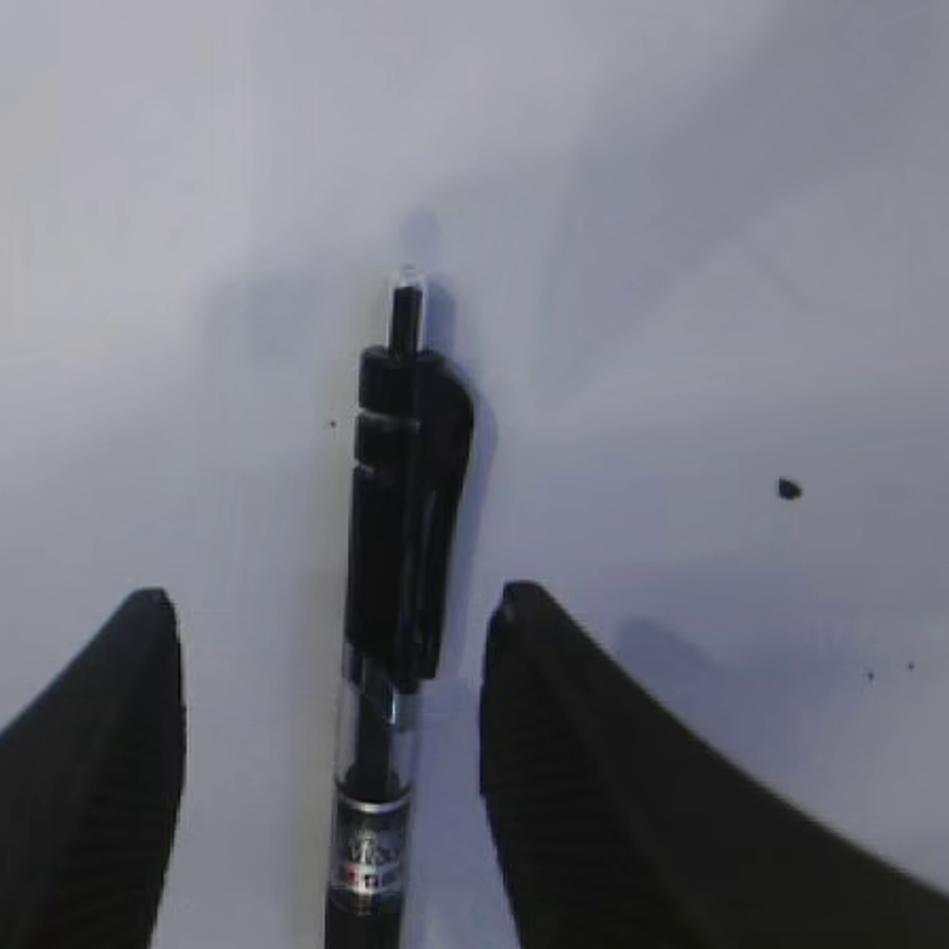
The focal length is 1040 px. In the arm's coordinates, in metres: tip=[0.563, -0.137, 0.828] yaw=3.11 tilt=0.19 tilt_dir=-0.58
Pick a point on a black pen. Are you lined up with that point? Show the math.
Black pen: at (398, 567)
Going straight down, the gripper lands at: (350, 522)
Offset right in the picture ≈ 0.007 m
Offset up in the picture ≈ -0.006 m
Picture right, in the arm's axes = (cos(yaw), sin(yaw)) = (cos(3.11), sin(3.11)) = (-1.000, 0.032)
Picture up, in the arm's axes = (-sin(yaw), cos(yaw)) = (-0.032, -1.000)
Move = offset right × picture right + offset up × picture up = 0.007 × (-1.000, 0.032) + (-0.006) × (-0.032, -1.000) = (-0.007, 0.006) m
Goal = tip + move = (0.563, -0.137) + (-0.007, 0.006) = (0.556, -0.131) m
Length of the move = √((-0.007)² + 0.006²) = 0.009 m
Lined up (within 0.02 m)? 0.009 < 0.02, so yes
